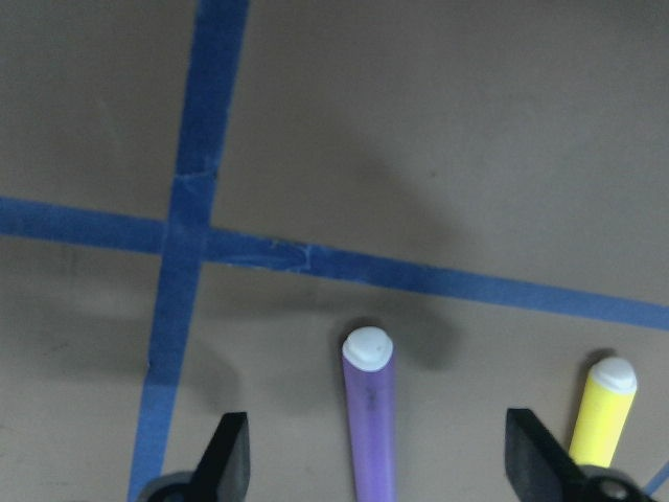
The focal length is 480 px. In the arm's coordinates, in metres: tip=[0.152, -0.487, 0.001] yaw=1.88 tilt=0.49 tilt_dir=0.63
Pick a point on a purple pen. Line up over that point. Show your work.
Purple pen: pixel (372, 418)
Where the gripper would land: (369, 406)
Offset right in the image: about 0.002 m
Offset up in the image: about -0.007 m
Image right, in the arm's axes = (cos(yaw), sin(yaw)) = (cos(1.88), sin(1.88)) = (-0.304, 0.953)
Image up, in the arm's axes = (-sin(yaw), cos(yaw)) = (-0.953, -0.304)
Move = offset right * image right + offset up * image up = 0.002 * (-0.304, 0.953) + (-0.007) * (-0.953, -0.304) = (0.006, 0.004) m
New position = tip + move = (0.152, -0.487) + (0.006, 0.004) = (0.158, -0.483) m
Length of the move = sqrt(0.006^2 + 0.004^2) = 0.007 m
Lined up before the move (within 0.02 m)? 0.007 < 0.02, so yes
